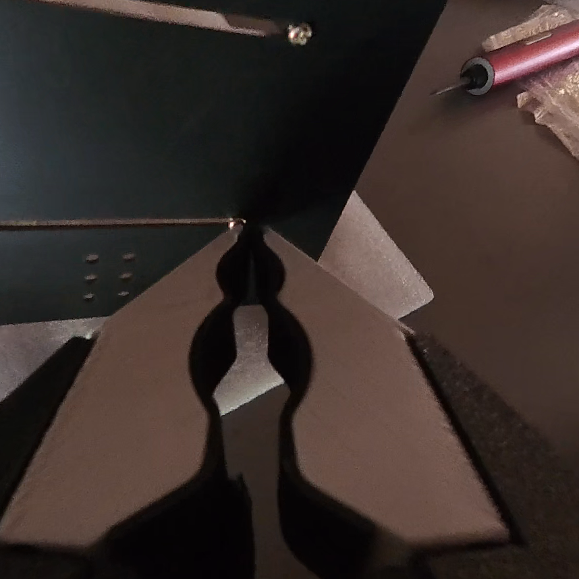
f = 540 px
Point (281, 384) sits 180 mm from the camera.
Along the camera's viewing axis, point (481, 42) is 330 mm out.
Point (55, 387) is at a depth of 83 mm.
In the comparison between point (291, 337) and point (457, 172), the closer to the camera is point (291, 337).
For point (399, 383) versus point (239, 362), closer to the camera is point (399, 383).
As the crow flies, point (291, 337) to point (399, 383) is 24 mm.
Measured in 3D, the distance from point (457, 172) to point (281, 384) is 147 mm.
